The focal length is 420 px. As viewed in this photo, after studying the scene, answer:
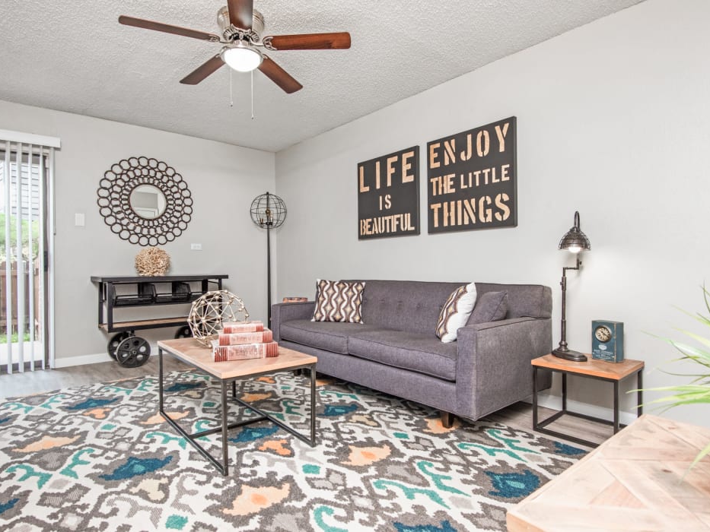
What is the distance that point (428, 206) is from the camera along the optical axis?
3662 mm

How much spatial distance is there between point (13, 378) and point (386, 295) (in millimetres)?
3400

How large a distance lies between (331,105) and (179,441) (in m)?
3.14

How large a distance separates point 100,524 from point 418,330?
7.63ft

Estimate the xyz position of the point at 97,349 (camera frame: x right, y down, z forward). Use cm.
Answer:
(-270, 88, 433)

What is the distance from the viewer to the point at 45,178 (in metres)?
4.04

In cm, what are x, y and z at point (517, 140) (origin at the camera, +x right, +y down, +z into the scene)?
(118, -91, 309)

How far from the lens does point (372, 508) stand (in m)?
1.68

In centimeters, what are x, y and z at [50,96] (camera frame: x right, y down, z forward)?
(-275, -154, 371)

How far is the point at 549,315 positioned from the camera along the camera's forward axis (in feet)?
9.34

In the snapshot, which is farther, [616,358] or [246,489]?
[616,358]

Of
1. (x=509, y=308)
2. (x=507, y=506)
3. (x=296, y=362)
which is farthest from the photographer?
(x=509, y=308)

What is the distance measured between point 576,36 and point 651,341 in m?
1.98

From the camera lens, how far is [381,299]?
371cm

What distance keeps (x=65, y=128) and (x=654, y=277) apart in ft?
16.8

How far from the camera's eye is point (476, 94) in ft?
10.9

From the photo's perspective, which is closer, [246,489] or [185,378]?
[246,489]

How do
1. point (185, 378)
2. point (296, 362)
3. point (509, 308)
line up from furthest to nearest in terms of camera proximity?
point (185, 378)
point (509, 308)
point (296, 362)

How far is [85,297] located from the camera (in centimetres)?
425

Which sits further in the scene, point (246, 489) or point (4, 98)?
point (4, 98)

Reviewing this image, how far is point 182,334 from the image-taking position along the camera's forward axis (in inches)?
187

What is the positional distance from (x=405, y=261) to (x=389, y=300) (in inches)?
18.9

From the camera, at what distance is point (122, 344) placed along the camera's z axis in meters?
4.04
